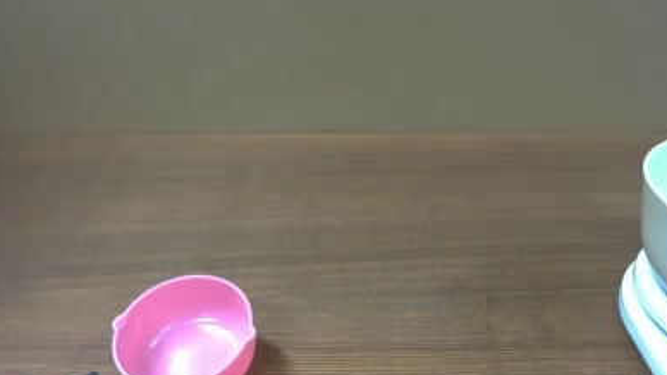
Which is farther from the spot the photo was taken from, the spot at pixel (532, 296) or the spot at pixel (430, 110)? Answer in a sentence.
The spot at pixel (430, 110) sits farther back.
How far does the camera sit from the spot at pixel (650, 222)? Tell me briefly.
Roughly 291 mm.
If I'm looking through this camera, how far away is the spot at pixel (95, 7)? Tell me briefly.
584 mm.
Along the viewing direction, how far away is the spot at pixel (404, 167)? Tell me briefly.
543 mm.
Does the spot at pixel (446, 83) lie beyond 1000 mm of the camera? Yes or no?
no
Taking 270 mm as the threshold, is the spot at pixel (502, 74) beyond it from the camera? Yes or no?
yes
